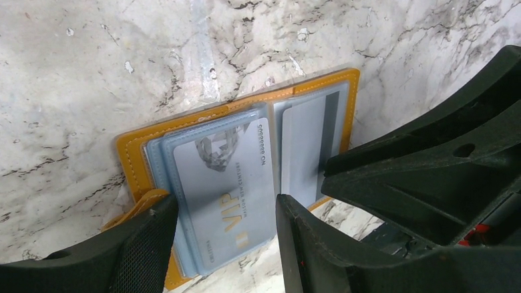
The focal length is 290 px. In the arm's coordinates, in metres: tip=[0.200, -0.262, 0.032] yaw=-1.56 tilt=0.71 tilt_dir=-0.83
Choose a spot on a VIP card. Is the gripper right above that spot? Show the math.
VIP card: at (222, 167)
Spot straight below the gripper: (216, 191)
Gap right in the picture ~ 0.004 m
Gap up in the picture ~ 0.013 m
Picture right, in the arm's axes = (cos(yaw), sin(yaw)) = (cos(-1.56), sin(-1.56)) = (0.011, -1.000)
Picture up, in the arm's axes = (-sin(yaw), cos(yaw)) = (1.000, 0.011)
Move = gap right * picture right + gap up * picture up = 0.004 * (0.011, -1.000) + 0.013 * (1.000, 0.011) = (0.013, -0.004) m
Goal = tip + move = (0.200, -0.262) + (0.013, -0.004) = (0.213, -0.266) m
Distance to move = sqrt(0.013**2 + (-0.004)**2) = 0.014 m
Lined up (within 0.02 m)? 0.014 < 0.02, so yes
